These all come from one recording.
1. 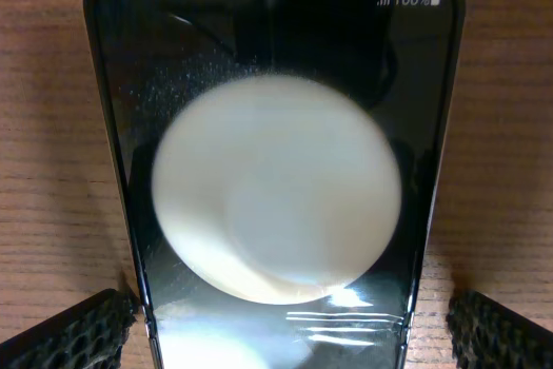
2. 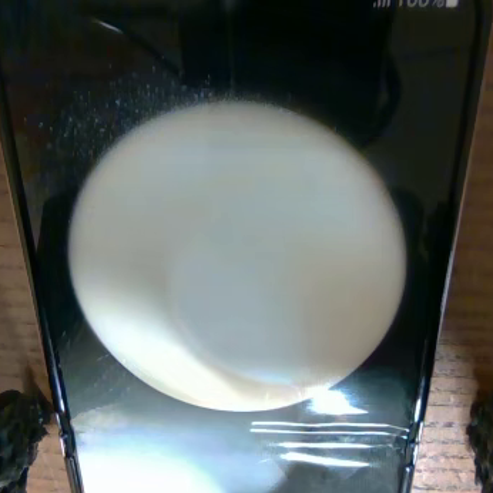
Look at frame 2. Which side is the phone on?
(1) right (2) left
(1) right

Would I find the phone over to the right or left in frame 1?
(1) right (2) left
(1) right

